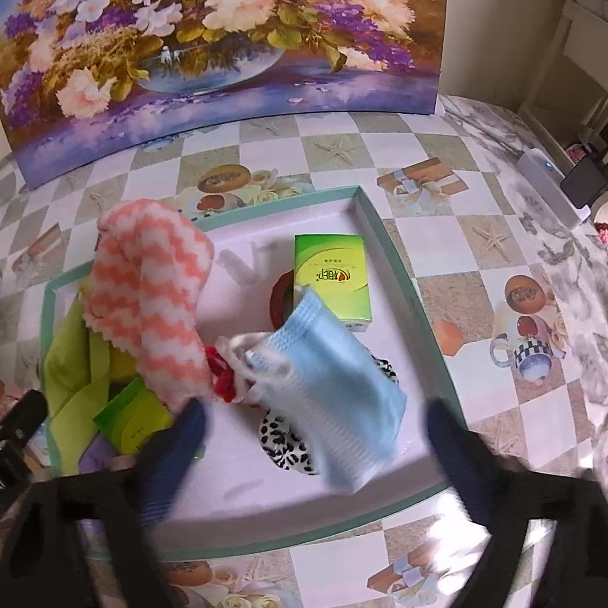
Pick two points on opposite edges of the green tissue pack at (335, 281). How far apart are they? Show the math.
Real span ≈ 4.1 cm
Opposite edges: (303, 285), (368, 279)
Apparent span = sqrt((368 - 303)^2 + (285 - 279)^2) = 65 px
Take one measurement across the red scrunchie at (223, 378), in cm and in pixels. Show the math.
Real span ≈ 3.1 cm
Opposite edges: (217, 350), (227, 403)
Apparent span = sqrt((227 - 217)^2 + (403 - 350)^2) = 54 px
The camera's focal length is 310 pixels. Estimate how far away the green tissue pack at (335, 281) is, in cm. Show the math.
Distance from the camera = focal length * real span / apparent span = 310 * 4.1 / 65 = 19.6 cm
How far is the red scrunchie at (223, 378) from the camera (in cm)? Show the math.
Distance from the camera = focal length * real span / apparent span = 310 * 3.1 / 54 = 17.8 cm
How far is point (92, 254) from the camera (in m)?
0.24
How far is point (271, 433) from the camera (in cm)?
14.8
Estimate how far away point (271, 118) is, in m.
0.31
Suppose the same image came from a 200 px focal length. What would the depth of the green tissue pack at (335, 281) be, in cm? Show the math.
Distance from the camera = focal length * real span / apparent span = 200 * 4.1 / 65 = 12.6 cm
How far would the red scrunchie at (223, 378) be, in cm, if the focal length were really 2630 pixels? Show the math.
Distance from the camera = focal length * real span / apparent span = 2630 * 3.1 / 54 = 151.0 cm
